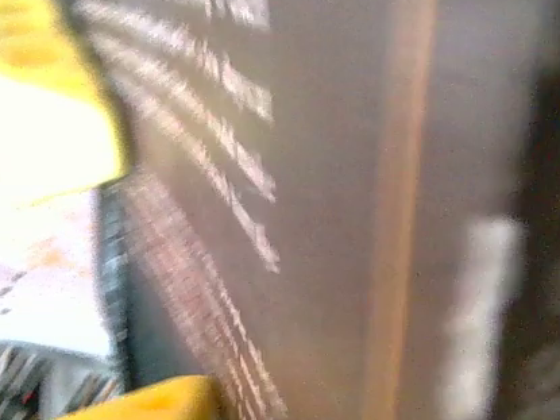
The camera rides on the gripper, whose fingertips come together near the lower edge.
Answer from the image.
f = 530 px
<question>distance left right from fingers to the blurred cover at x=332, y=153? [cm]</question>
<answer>right by 0.3</answer>
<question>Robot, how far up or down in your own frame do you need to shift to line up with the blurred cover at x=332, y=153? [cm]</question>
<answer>up by 5.4</answer>
